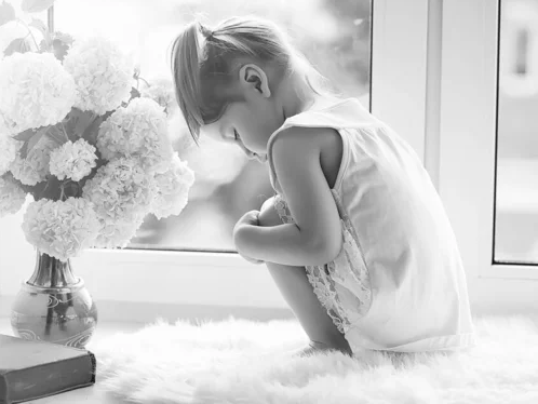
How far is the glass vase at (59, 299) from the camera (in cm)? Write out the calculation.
Edge pixels: (68, 261), (41, 340)
Physical size ≈ 11.6 cm
Apparent size = √((68 - 41)² + (340 - 261)²) = 83 px
Focal length ≈ 1500 px
Depth = focal length × physical size / apparent size = 1500 × 11.6 / 83 = 209.6 cm
